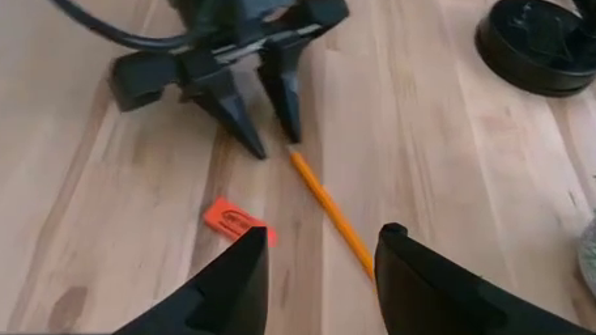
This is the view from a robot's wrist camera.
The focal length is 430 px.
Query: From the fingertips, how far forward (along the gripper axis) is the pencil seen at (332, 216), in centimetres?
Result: 17.5 cm from the fingertips.
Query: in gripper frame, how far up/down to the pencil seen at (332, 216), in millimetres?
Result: The gripper's vertical error to the pencil seen at (332, 216), expressed in its own frame, is 80 mm down.
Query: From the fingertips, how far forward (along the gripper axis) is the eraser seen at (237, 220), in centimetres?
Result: 16.0 cm from the fingertips.
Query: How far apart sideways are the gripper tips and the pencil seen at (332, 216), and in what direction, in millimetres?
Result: 21 mm right to line up with the pencil seen at (332, 216).
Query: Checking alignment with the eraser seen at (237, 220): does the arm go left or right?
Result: I'm going with left.
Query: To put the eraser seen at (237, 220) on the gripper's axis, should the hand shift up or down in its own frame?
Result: In the gripper's frame, the vertical direction toward the eraser seen at (237, 220) is down.
